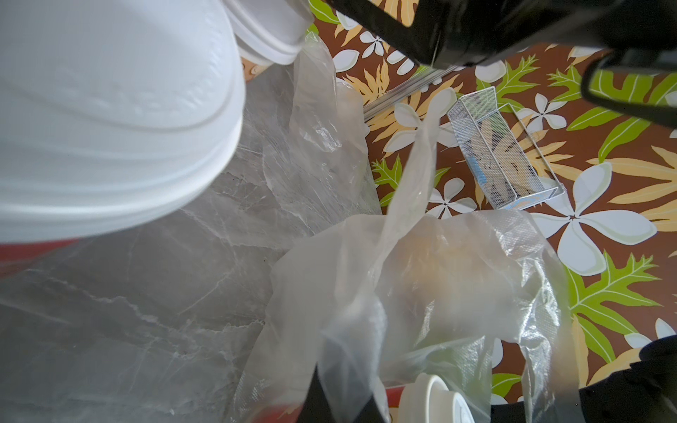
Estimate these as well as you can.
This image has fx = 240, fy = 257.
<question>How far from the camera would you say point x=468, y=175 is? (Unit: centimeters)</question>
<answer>66.4</answer>
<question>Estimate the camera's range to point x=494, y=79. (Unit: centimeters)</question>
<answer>67.3</answer>
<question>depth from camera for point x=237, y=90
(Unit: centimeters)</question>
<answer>6.6</answer>
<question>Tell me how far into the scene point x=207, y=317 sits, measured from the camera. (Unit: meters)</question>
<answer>0.212</answer>
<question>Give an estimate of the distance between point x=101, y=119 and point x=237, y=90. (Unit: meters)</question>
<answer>0.034</answer>
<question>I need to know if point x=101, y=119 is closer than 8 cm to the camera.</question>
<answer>Yes</answer>
